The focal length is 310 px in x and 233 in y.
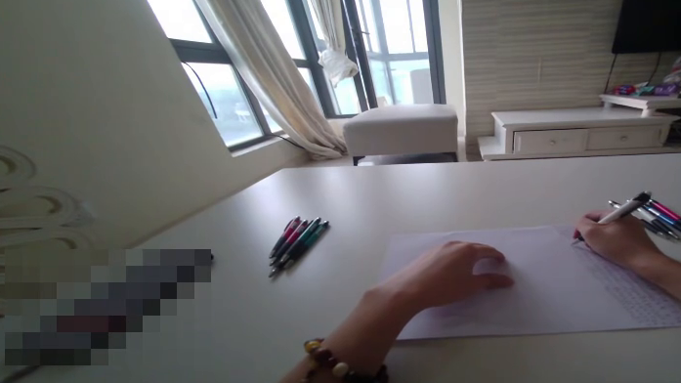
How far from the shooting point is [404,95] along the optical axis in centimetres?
536.5

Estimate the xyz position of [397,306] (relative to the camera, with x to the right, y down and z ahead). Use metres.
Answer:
(0.045, 0.123, 0.245)

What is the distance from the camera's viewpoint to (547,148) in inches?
54.22

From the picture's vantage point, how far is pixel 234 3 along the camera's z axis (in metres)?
1.757

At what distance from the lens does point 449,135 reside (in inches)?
73.03

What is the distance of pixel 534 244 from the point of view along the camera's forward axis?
0.351m

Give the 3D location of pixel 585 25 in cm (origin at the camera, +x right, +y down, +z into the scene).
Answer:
(132.3, -124.8, 142.2)

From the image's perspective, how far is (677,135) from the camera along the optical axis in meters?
1.241

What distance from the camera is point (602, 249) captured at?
0.261 meters

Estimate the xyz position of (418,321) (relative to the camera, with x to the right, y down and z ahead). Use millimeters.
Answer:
(71, 164, 280)

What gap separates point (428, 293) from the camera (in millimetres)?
253

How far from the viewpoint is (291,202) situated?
2.361 metres
